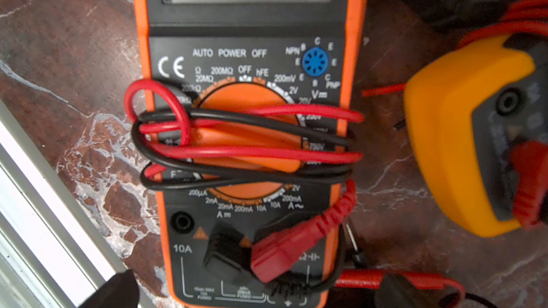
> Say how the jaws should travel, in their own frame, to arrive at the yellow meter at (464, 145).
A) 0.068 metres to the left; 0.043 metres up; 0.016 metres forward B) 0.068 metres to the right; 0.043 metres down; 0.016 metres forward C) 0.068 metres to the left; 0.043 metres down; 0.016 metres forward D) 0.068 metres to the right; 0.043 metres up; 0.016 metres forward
D
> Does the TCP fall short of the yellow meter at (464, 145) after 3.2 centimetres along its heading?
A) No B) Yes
A
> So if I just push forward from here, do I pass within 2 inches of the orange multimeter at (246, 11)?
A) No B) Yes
A
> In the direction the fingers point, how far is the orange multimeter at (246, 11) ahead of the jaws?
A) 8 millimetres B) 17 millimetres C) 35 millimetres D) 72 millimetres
C
